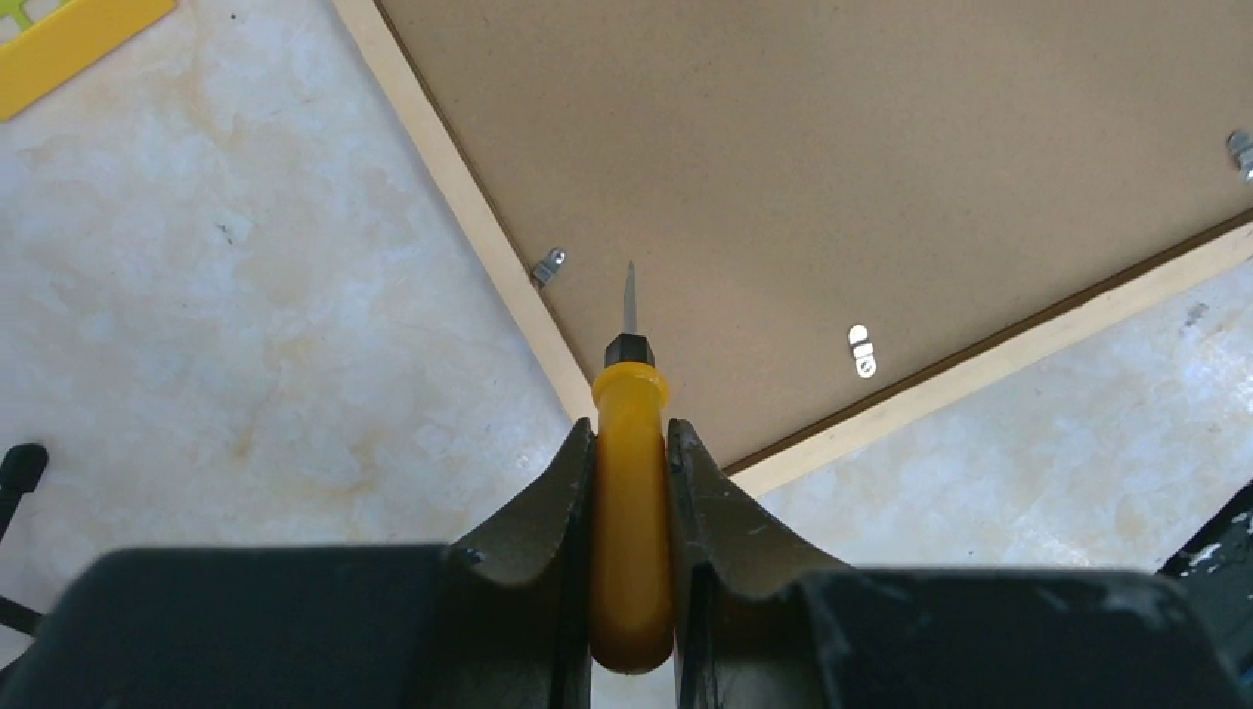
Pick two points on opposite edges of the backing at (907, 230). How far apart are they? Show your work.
Real span ≈ 29.7 cm
Endpoints: (506, 230), (1203, 230)
Span in pixels = 1203 − 506 = 697 px
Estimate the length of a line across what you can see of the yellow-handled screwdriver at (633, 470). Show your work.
Real span ≈ 1.4 cm
Endpoints: (596, 470), (667, 470)
Span in pixels = 667 − 596 = 71 px
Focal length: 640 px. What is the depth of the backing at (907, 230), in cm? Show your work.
Depth = focal length × real span / span in pixels = 640 × 29.7 / 697 = 27.3 cm
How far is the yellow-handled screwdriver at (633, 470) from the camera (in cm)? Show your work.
Depth = focal length × real span / span in pixels = 640 × 1.4 / 71 = 12.6 cm
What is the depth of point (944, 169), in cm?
26.3
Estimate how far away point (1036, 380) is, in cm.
28.9
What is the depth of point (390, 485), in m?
0.306
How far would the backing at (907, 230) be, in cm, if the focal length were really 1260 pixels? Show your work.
Depth = focal length × real span / span in pixels = 1260 × 29.7 / 697 = 53.7 cm
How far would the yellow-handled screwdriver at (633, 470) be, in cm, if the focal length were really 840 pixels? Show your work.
Depth = focal length × real span / span in pixels = 840 × 1.4 / 71 = 16.6 cm
